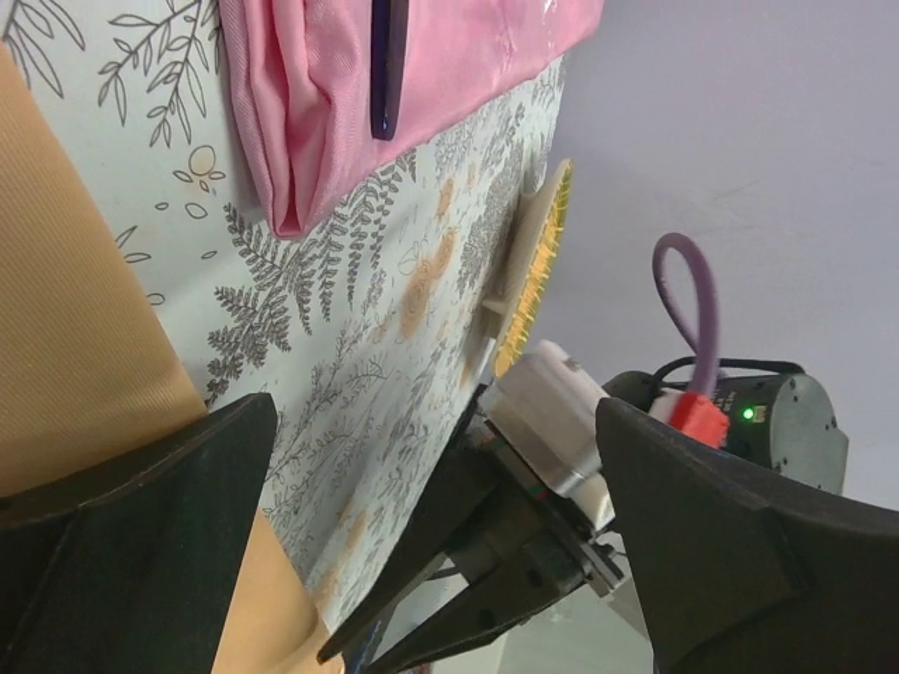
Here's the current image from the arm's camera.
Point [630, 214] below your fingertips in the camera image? no
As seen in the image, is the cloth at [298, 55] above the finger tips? yes
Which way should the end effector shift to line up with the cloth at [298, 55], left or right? left
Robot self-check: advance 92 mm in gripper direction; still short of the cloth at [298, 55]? no
